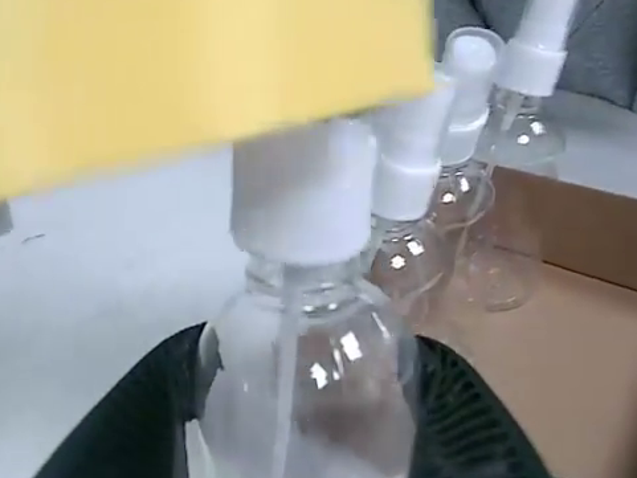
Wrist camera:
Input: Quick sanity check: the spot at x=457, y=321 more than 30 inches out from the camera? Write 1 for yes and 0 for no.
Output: 0
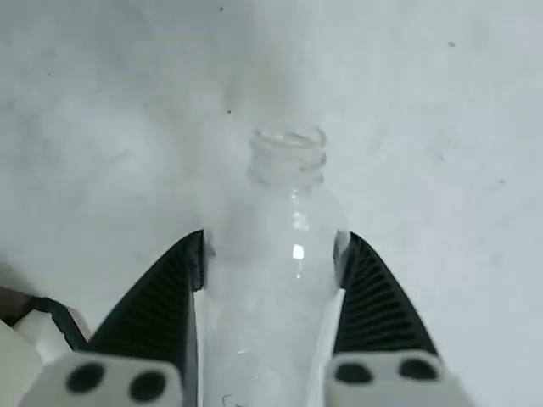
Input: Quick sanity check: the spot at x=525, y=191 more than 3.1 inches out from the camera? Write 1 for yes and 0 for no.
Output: 1
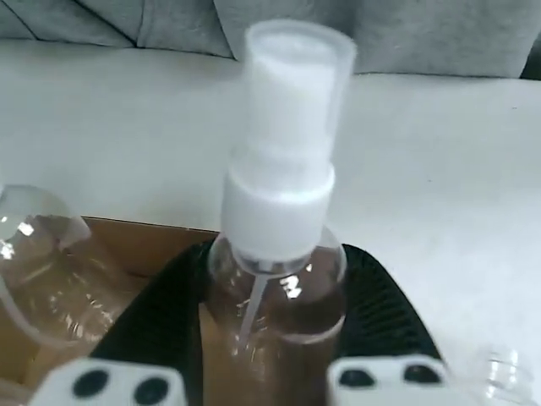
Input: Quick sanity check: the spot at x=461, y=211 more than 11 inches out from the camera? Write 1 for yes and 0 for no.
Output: 0
